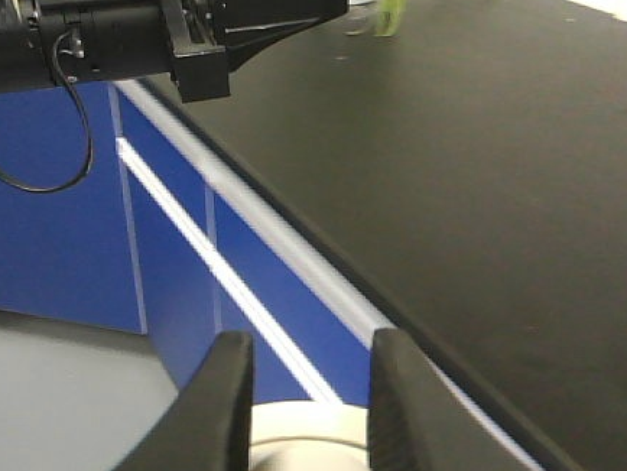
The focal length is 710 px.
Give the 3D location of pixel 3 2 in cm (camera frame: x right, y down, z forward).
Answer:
(-12.3, -9.3, 28.3)

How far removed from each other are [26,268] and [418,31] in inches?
36.14

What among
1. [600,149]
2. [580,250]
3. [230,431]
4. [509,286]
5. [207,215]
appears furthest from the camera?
[207,215]

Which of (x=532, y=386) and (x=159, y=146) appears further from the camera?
(x=159, y=146)

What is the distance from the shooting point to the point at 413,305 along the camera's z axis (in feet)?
1.772

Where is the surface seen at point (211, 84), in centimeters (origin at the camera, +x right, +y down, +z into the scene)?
(-4.0, -6.0, 28.2)

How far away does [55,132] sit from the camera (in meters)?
1.282

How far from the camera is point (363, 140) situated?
767 millimetres

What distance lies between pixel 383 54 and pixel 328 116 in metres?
0.243

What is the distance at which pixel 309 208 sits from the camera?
2.125 ft

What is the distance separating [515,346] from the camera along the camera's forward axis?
504 millimetres

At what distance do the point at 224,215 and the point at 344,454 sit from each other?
0.754 meters

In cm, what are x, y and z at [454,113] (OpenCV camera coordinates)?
(16.6, -14.4, 84.1)

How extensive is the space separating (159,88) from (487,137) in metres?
0.409

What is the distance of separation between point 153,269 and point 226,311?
0.357 meters

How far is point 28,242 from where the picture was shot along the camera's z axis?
1.425m

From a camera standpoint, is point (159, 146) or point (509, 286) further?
point (159, 146)

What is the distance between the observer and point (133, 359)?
1.486 m

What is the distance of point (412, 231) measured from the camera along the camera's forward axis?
625 millimetres

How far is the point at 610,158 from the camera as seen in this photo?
75.3 centimetres

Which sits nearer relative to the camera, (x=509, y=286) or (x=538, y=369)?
(x=538, y=369)

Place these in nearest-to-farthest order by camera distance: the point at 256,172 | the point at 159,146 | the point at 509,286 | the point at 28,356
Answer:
the point at 509,286 → the point at 256,172 → the point at 159,146 → the point at 28,356

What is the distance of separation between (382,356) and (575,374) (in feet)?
1.336
